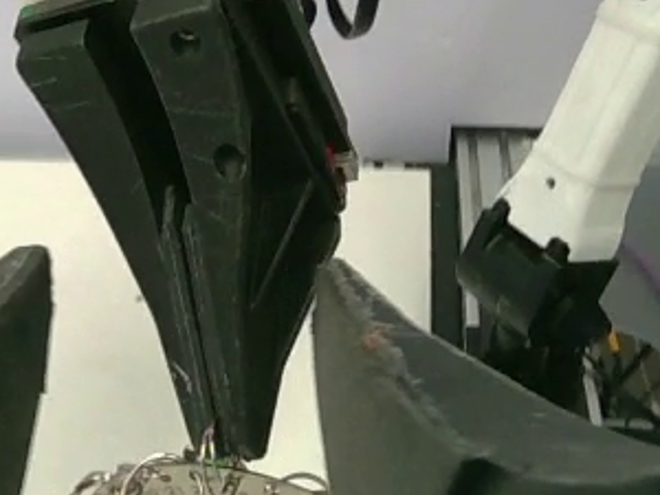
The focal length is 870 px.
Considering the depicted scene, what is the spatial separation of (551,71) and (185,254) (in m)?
0.671

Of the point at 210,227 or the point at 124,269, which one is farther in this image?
the point at 124,269

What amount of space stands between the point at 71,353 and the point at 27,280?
59.3cm

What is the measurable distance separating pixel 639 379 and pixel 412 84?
1.130ft

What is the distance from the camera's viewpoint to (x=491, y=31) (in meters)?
0.810

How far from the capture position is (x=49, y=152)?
3.112 ft

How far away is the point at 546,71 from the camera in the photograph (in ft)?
2.737

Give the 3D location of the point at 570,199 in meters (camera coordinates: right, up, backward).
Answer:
(0.141, 0.030, -0.537)

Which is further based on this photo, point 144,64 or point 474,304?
point 474,304

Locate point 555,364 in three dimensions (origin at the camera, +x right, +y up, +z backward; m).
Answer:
(0.152, -0.079, -0.631)

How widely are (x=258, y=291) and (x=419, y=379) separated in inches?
5.64

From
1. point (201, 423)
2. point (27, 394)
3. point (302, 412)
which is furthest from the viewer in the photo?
point (302, 412)

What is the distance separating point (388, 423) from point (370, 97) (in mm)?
797

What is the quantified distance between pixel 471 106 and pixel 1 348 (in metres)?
0.793

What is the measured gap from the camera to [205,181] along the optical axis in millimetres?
220

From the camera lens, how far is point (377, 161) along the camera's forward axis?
0.895m

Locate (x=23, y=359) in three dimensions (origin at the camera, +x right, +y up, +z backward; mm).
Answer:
(-45, -16, -123)

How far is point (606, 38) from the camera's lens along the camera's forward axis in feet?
1.676

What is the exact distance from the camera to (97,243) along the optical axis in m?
0.785

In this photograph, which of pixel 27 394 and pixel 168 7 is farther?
pixel 168 7

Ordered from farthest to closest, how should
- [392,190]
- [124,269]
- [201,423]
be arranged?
[392,190], [124,269], [201,423]

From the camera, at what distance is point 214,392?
0.231 metres

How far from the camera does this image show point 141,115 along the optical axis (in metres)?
0.226
